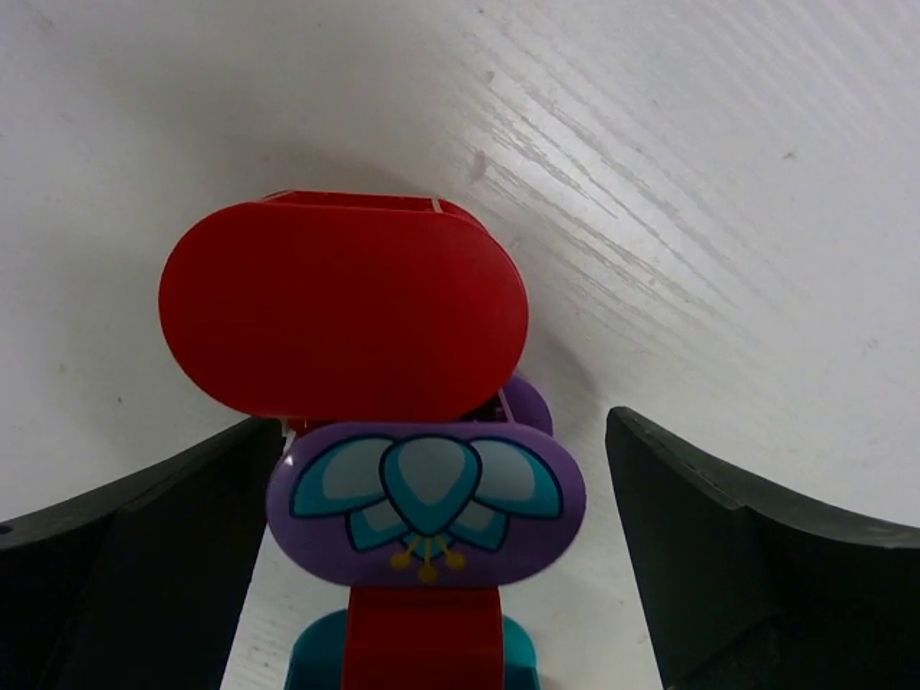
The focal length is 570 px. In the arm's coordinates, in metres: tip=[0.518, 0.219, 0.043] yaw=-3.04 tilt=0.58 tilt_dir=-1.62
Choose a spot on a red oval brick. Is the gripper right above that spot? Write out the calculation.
Red oval brick: at (344, 308)
Where the gripper would land: (443, 422)
Error right in the image ~ -0.019 m
Error up in the image ~ 0.041 m
Image right, in the arm's axes = (cos(yaw), sin(yaw)) = (cos(-3.04), sin(-3.04)) = (-0.995, -0.101)
Image up, in the arm's axes = (-sin(yaw), cos(yaw)) = (0.101, -0.995)
Move = error right * image right + error up * image up = -0.019 * (-0.995, -0.101) + 0.041 * (0.101, -0.995) = (0.023, -0.039) m
Goal = tip + move = (0.518, 0.219) + (0.023, -0.039) = (0.541, 0.180) m
Length of the move = sqrt(0.023**2 + (-0.039)**2) = 0.045 m
Lined up (within 0.02 m)? 0.045 >= 0.02, so no
